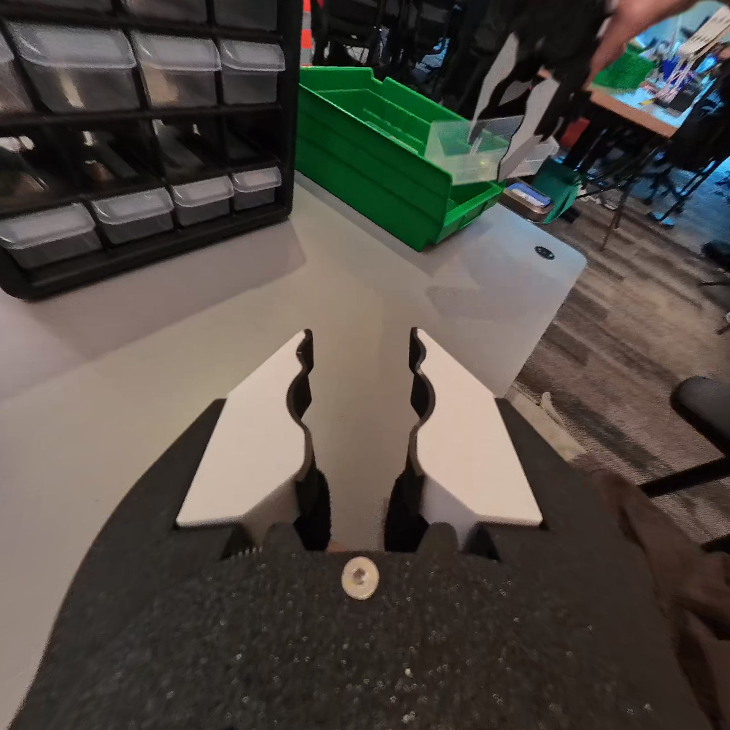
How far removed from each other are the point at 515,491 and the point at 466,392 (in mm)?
35

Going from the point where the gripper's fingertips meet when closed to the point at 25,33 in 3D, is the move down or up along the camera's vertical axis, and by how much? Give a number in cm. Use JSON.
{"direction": "up", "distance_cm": 15.9}

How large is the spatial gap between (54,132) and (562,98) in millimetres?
397

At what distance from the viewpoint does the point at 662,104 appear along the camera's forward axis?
1368 mm

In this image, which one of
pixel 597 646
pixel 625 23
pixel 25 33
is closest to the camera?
pixel 597 646

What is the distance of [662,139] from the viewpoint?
1240 mm

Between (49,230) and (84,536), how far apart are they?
0.205m

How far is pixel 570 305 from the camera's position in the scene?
1.631m

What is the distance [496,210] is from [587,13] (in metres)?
0.314

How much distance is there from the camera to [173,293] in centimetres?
27.4

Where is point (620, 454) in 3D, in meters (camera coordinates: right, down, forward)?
(0.941, 0.330, 1.128)

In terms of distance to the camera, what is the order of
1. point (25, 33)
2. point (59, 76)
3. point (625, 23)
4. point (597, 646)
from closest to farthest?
point (597, 646), point (25, 33), point (59, 76), point (625, 23)

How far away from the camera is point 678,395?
296 millimetres

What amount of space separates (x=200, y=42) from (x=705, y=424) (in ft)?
1.669

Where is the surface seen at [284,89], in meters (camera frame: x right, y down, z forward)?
(-0.072, -0.247, 0.274)

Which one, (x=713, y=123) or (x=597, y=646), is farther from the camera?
(x=713, y=123)

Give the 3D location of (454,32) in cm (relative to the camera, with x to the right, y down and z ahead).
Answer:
(87.7, -327.2, 301.4)

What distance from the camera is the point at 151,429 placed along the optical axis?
0.206 meters

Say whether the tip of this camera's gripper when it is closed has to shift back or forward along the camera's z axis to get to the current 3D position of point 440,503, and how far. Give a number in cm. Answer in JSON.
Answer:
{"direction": "back", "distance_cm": 8.4}

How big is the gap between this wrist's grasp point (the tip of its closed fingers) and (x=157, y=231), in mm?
254

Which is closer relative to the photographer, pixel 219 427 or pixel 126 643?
pixel 126 643

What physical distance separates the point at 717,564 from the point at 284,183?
528mm

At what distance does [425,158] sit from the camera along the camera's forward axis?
364mm

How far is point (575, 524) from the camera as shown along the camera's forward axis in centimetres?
6.1

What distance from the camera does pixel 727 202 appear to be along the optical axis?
3816mm

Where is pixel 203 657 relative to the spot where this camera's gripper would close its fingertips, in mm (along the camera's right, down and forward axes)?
(-22, 54, -111)

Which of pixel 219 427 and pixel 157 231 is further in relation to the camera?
pixel 157 231
